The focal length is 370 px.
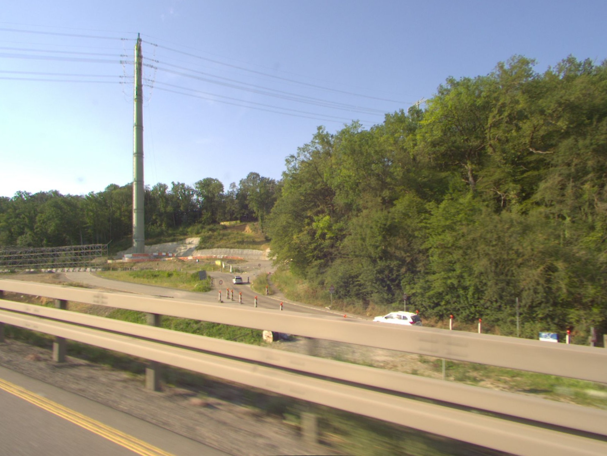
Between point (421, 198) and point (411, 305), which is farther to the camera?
point (421, 198)

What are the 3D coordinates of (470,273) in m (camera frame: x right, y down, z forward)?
(15.11, 3.97, 33.27)

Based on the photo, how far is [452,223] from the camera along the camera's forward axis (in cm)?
3533

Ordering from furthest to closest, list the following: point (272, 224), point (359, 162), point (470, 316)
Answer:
point (272, 224) > point (359, 162) > point (470, 316)

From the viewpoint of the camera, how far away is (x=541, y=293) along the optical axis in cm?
3360

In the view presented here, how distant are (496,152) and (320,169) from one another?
2952cm

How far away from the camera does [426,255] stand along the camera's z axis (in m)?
39.0

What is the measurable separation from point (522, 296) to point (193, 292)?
158 feet

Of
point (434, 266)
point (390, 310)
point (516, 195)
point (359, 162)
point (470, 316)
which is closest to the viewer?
point (470, 316)

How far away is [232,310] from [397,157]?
28164 mm

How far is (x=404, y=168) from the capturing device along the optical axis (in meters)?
49.2

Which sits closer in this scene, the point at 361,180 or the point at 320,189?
the point at 361,180

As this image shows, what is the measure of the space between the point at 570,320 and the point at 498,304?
5.04m

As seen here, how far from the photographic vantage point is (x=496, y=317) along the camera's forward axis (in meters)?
30.8

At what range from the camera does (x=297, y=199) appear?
60.9 metres

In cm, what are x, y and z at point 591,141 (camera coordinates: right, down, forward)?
(2706, -778, 3468)

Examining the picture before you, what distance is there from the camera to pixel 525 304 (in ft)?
91.8

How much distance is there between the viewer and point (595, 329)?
26092mm

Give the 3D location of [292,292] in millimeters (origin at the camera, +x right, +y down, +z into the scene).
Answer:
(-1555, 9108, 54301)

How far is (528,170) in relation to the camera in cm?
5339

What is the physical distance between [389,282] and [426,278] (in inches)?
164

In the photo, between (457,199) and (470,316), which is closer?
(470,316)

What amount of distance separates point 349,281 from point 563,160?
24999 millimetres
